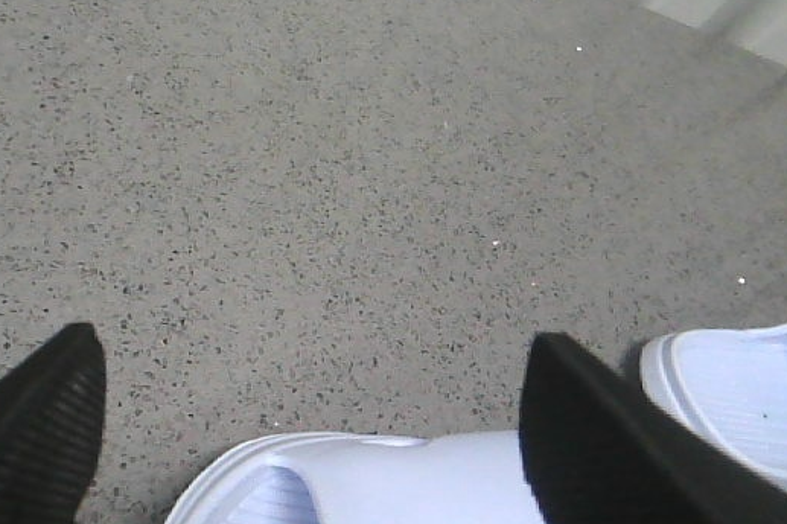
Where does the slipper at <732, 384> sit laterally compared with the fingertips? Use a full sentence. Answer: The arm's lateral step to align the jaws with the slipper at <732, 384> is 20.7 cm to the right.
Which way in the onboard image, up or down, gets the tool pointing at the slipper at <732, 384>? Use a full sentence. Answer: Pointing the TCP at the slipper at <732, 384> means moving it in the image down.
How far ahead of your fingertips is the slipper at <732, 384>, counting only the way the gripper faces? Use a full sentence. Answer: Along the gripper's pointing direction, the slipper at <732, 384> lies ahead of the fingertips by 21.4 cm.
